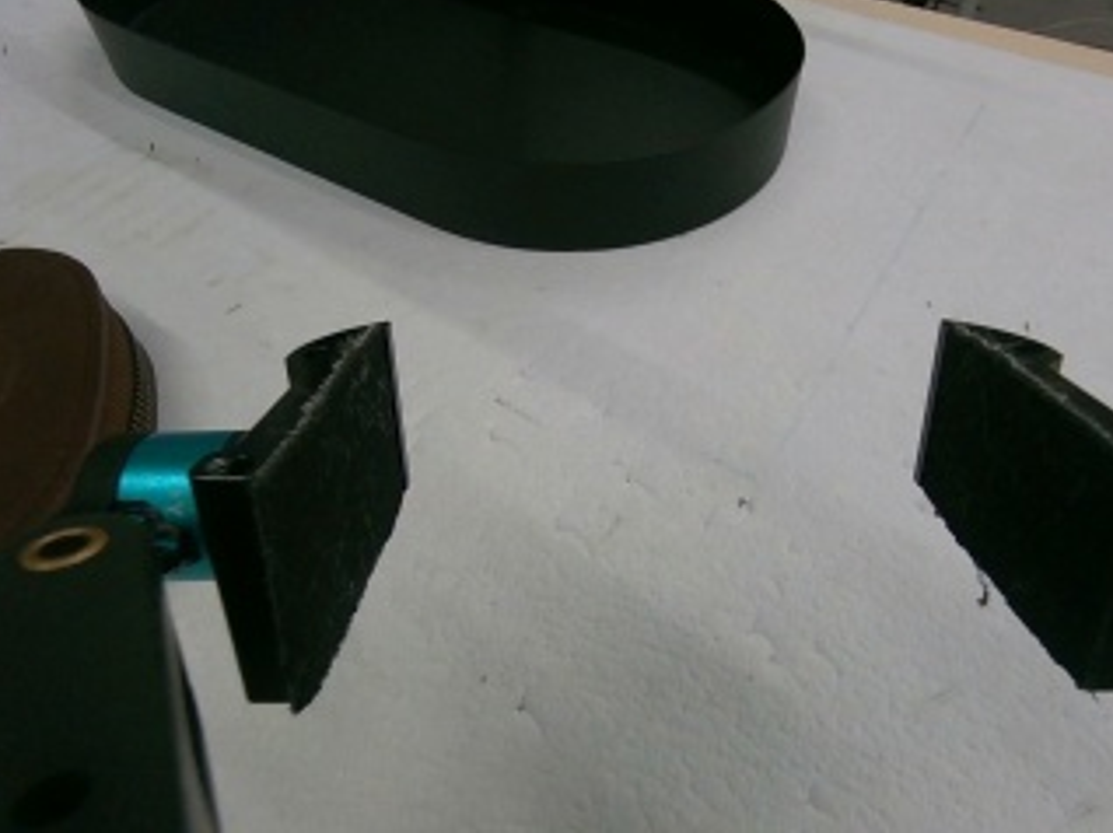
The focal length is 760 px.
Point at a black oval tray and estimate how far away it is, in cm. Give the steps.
Location: (558, 124)
Opposite edges: (197, 120), (789, 120)
Size in the image = 789 − 197 = 592 px
Actual size ≈ 20.5 cm
Depth = focal length × actual size / size in the image = 760 × 20.5 / 592 = 26.3 cm
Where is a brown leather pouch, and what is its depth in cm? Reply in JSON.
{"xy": [5, 372], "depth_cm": 15.6}
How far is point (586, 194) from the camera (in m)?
0.21
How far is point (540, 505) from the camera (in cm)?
16.4
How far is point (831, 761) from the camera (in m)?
0.13
